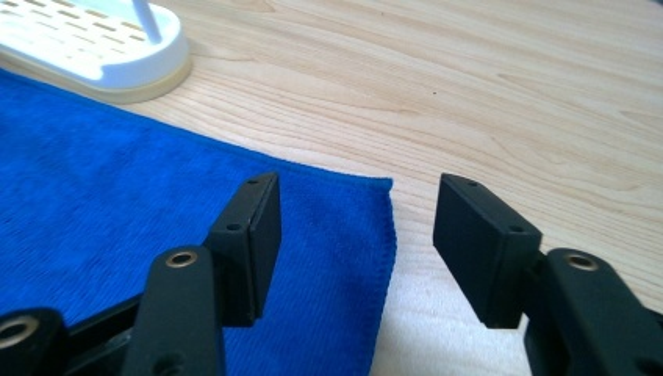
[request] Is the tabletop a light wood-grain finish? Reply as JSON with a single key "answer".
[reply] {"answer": "yes"}
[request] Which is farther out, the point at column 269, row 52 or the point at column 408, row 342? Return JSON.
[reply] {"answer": "point at column 269, row 52"}
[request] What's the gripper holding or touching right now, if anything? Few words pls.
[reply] Not holding anything
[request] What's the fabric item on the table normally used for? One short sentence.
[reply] It's a cloth normally used for wiping or drying things.
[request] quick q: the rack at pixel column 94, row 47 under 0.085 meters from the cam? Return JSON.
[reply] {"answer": false}
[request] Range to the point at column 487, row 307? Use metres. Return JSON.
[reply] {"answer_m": 0.078}
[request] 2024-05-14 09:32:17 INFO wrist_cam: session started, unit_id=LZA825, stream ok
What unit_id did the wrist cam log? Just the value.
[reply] LZA825
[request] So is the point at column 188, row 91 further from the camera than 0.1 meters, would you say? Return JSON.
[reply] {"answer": true}
